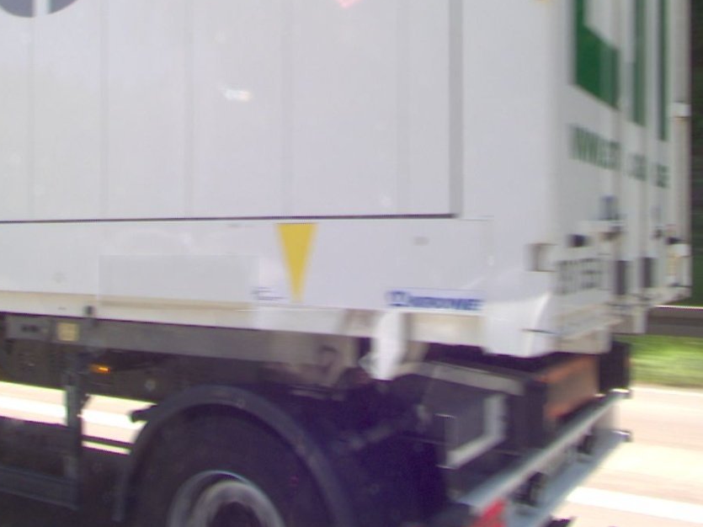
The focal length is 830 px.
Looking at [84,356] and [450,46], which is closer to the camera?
[450,46]

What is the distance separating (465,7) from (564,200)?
0.59 meters

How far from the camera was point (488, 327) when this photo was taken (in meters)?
2.27

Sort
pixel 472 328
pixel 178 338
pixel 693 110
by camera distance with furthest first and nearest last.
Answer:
pixel 178 338, pixel 472 328, pixel 693 110

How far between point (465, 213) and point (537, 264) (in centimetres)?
24

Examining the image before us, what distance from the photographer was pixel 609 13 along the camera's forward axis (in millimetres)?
2113

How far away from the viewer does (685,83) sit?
6.67 ft

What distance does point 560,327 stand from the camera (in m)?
2.19

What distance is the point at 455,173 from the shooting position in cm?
231

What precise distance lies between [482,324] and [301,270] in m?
0.60

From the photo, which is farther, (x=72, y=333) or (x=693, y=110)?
(x=72, y=333)

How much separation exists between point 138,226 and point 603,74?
5.33 ft

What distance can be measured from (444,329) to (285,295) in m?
0.54

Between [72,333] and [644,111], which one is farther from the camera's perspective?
[72,333]

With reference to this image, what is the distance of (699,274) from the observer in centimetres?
202

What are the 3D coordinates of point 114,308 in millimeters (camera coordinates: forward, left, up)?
(3038, 878, -159)

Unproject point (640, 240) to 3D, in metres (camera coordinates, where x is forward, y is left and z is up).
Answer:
(2.08, -0.72, 0.06)

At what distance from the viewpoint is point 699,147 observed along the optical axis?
2.01 meters

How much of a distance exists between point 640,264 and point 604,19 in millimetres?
606

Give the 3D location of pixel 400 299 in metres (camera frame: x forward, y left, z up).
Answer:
(2.39, -0.14, -0.10)

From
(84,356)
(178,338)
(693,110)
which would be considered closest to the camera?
(693,110)

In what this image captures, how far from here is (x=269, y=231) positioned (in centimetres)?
262

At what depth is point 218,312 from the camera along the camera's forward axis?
2767 mm
